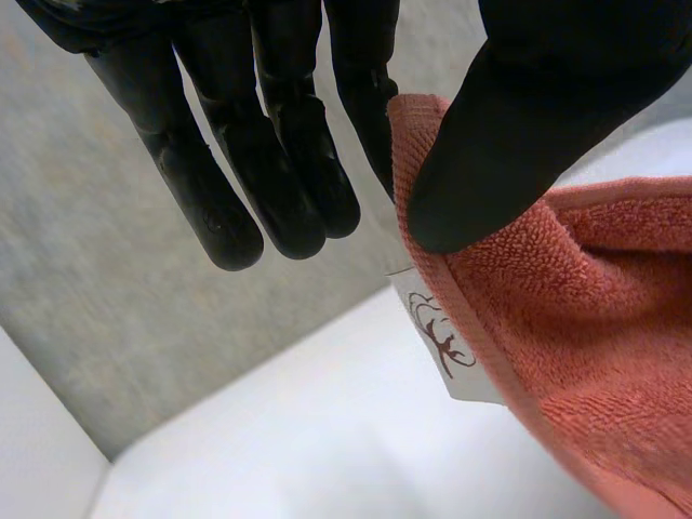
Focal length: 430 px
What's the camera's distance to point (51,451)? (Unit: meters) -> 0.555
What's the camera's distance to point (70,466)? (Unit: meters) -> 0.571
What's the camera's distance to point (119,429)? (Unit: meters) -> 0.678
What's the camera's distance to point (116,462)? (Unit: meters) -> 0.652
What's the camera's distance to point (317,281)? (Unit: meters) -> 0.740
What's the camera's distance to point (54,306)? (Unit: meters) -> 0.629
